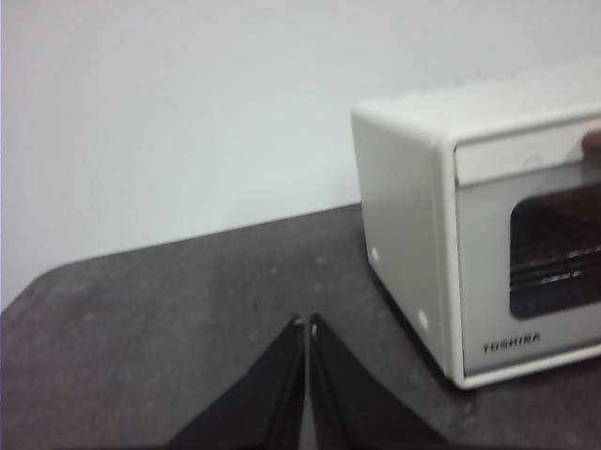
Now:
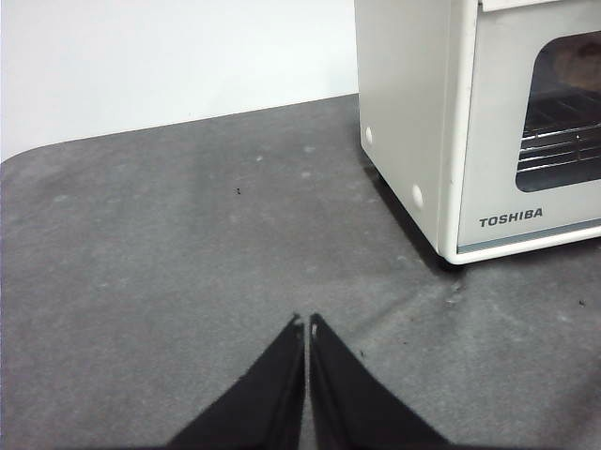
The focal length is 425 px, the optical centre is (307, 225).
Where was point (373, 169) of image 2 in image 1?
[381, 282]
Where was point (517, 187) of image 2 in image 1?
[512, 316]
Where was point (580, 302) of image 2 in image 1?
[589, 422]
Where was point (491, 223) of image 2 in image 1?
[493, 349]
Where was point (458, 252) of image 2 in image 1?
[466, 377]
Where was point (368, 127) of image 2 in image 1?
[374, 248]
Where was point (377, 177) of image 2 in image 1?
[386, 292]
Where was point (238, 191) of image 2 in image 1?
[256, 306]
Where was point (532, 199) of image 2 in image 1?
[528, 326]
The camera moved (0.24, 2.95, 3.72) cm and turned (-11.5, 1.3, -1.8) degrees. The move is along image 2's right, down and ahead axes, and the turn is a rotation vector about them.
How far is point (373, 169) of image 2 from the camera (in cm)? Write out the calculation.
Match in image 1: (381, 282)
Lens distortion: small
Without the rotation = (381, 282) rotated by (11.5, -1.3, 1.8) degrees = (370, 198)
Shift in y = 198 - 169 = 29 px
Pixels from centre = 198 - 225 = -27 px
Depth = (focal length · move down - pixels from centre · move ahead) / shift = (425 · 2.95 - (-27) · 3.72) / 29 = (1253.75 - (-100.44)) / 29 = 1354.19 / 29 = 46.7 cm
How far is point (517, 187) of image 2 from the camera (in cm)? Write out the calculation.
Match in image 1: (512, 316)
Lens distortion: small
Without the rotation = (512, 316) rotated by (11.5, -1.3, 1.8) degrees = (494, 235)
Shift in y = 235 - 187 = 48 px
Pixels from centre = 235 - 225 = 10 px
Depth = (focal length · move down - pixels from centre · move ahead) / shift = (425 · 2.95 - 10 · 3.72) / 48 = (1253.75 - 37.2) / 48 = 1216.55 / 48 = 25.3 cm
